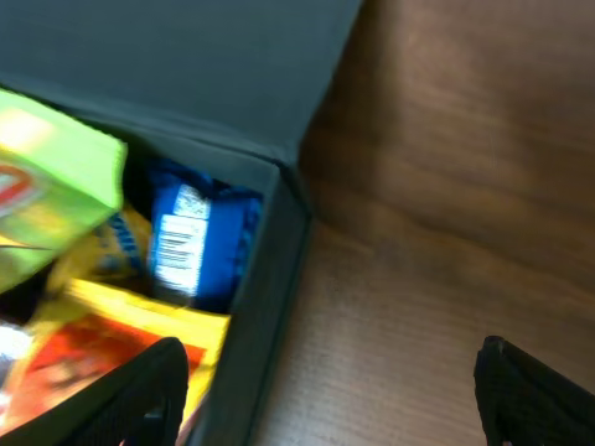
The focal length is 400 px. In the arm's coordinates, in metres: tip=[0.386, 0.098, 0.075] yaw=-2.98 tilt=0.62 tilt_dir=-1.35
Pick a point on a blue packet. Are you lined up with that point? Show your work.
Blue packet: pixel (187, 242)
Where the gripper would land if it went straight down: (334, 335)
Gap right in the image: about -0.050 m
Gap up in the image: about 0.035 m
Image right, in the arm's axes = (cos(yaw), sin(yaw)) = (cos(-2.98), sin(-2.98)) = (-0.987, -0.161)
Image up, in the arm's axes = (-sin(yaw), cos(yaw)) = (0.161, -0.987)
Move = gap right * image right + gap up * image up = -0.050 * (-0.987, -0.161) + 0.035 * (0.161, -0.987) = (0.055, -0.026) m
Target = tip + move = (0.386, 0.098) + (0.055, -0.026) = (0.441, 0.072) m
Distance to move = sqrt(0.055^2 + (-0.026)^2) = 0.061 m
Lined up (within 0.02 m)? 0.061 >= 0.02, so no
